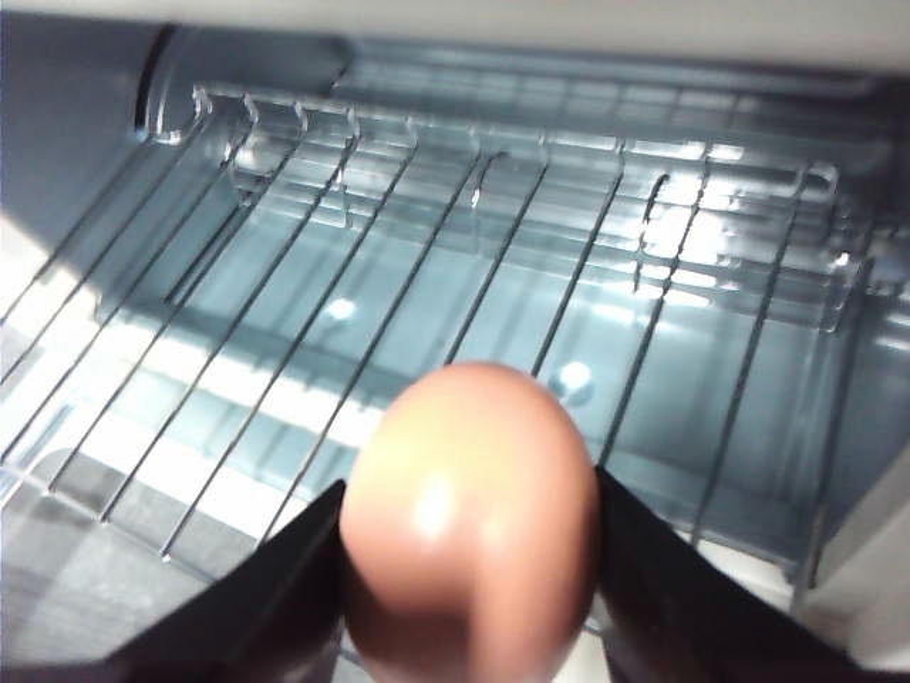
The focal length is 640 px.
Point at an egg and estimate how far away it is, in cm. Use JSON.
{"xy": [472, 505], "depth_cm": 8.7}
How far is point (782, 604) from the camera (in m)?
0.17
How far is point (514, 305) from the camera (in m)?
0.26
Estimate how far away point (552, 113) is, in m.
0.32
